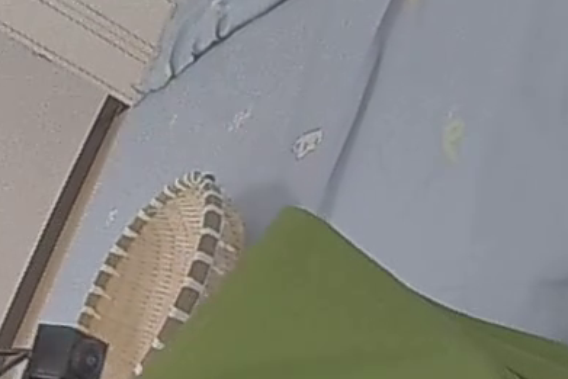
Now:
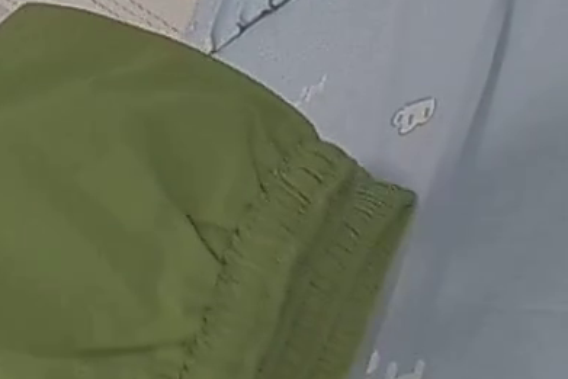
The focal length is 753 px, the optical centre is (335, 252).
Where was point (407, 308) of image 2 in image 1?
hidden
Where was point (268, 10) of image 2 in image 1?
[215, 42]
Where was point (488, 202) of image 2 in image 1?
[345, 216]
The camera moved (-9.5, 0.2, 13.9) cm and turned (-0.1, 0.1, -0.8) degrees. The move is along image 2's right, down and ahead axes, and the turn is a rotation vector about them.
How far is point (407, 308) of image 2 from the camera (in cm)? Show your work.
In image 1: hidden, so can't triangulate
Depth: about 50.9 cm
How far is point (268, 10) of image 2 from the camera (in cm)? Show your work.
In image 1: (215, 42)
Lens distortion: too large to triangulate
Depth: about 110.3 cm
